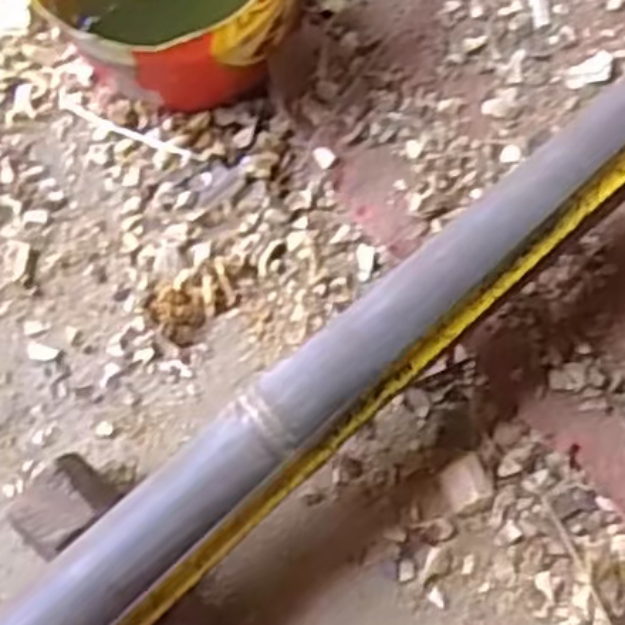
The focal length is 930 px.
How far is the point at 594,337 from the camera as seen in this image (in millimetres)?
531

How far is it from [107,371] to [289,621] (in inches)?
6.87

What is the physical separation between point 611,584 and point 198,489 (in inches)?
8.82

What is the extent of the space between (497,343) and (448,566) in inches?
4.93

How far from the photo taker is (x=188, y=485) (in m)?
0.470

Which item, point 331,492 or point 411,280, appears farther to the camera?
point 331,492

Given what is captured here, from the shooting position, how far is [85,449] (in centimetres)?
54.6

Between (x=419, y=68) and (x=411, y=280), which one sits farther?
(x=419, y=68)

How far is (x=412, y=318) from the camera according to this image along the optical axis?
1.531 feet

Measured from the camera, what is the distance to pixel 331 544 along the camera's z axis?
0.526 metres

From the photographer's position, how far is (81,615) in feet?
1.505

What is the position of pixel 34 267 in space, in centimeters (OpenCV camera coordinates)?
(-16.8, -2.8, 57.3)

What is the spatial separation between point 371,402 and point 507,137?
206mm

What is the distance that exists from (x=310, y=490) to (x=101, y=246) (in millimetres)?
194

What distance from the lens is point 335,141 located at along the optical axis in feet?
1.864

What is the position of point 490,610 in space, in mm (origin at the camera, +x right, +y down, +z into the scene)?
(96, 158, 509)

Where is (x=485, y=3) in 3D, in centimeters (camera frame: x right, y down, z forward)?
(11.1, -19.9, 58.3)

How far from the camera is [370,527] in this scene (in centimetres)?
52.5

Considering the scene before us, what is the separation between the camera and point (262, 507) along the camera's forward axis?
0.446m

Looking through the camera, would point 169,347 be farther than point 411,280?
Yes

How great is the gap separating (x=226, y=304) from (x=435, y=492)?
0.162 meters
